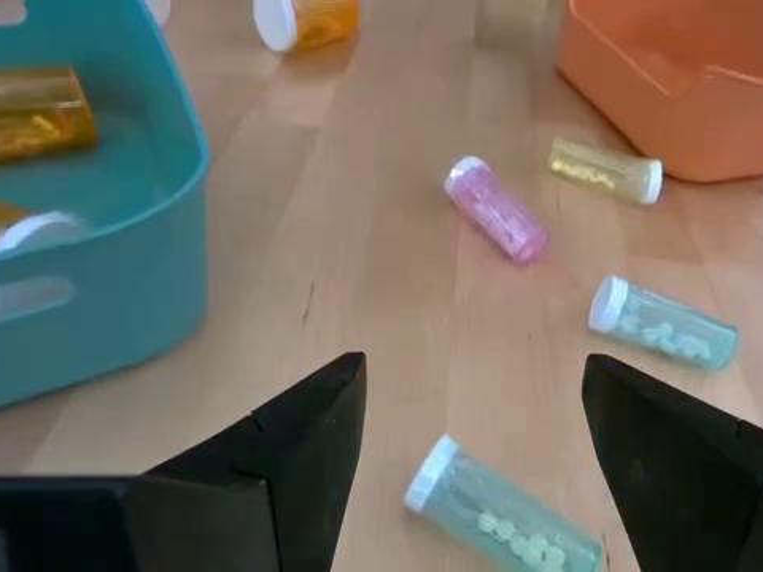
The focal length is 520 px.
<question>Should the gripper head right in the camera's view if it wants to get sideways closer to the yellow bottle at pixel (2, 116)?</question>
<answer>No.</answer>
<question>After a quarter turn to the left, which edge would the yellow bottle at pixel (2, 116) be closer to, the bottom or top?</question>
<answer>Bottom.</answer>
